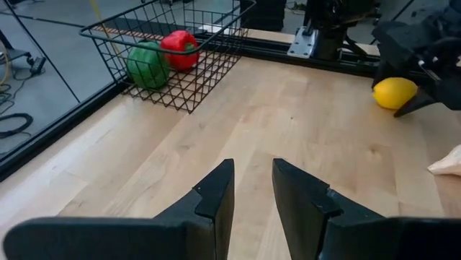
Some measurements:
[request] left or right of the jaws: the lemon at (394, 90)
[reply] Right
[request] Ignoring left-right and up-down, how far ahead of the fingers along the gripper's pointing direction is the lemon at (394, 90)? I need it in cm.
[reply] 28.1 centimetres
